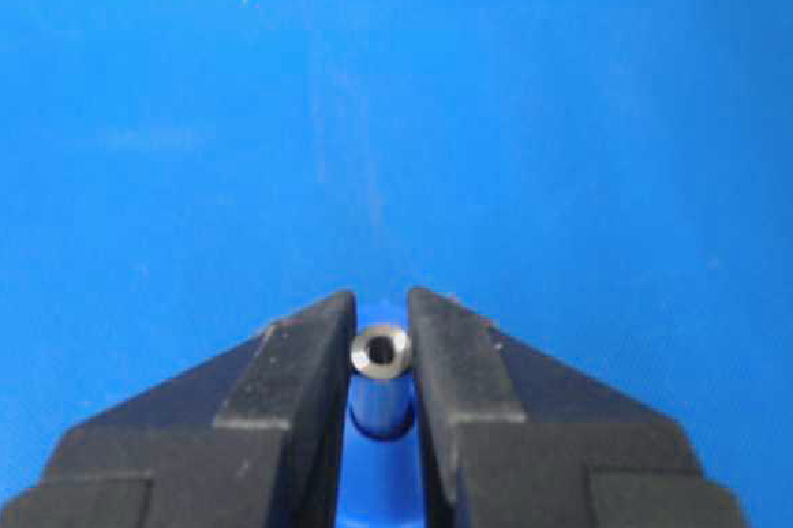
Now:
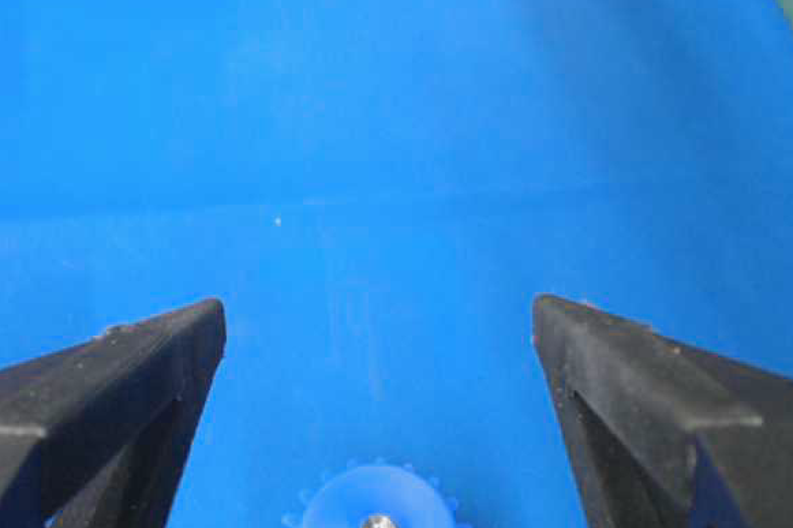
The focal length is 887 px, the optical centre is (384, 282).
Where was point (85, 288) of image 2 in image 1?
out of view
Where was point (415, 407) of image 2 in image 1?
[428, 241]
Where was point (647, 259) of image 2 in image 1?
[734, 63]
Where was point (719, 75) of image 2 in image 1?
out of view
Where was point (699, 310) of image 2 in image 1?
out of view
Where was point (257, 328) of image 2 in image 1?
[213, 131]
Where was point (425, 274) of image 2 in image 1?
[442, 71]
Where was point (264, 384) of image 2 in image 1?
[221, 205]
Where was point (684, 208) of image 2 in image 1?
[781, 1]
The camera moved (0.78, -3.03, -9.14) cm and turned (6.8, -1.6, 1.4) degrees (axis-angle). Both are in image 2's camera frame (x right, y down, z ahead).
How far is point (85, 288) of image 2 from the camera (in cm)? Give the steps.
In image 1: out of view, so can't triangulate
Depth by eye ≈ 36.1 cm
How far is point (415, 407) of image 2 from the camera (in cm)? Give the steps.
In image 1: (428, 241)
Lens distortion: small
With the camera's turn undone = (428, 241) rotated by (-6.8, 1.6, -1.4) degrees = (453, 345)
Disparity in y = 345 − 407 = -62 px
Pixels from centre = 345 − 282 = 63 px
Depth = (focal length × move down − pixels from centre × move ahead) ÷ disparity = (887 × (-3.03) − 63 × (-9.14)) ÷ (-62) = (-2687.61 − (-575.82)) ÷ (-62) = -2111.79 ÷ (-62) = 34.1 cm
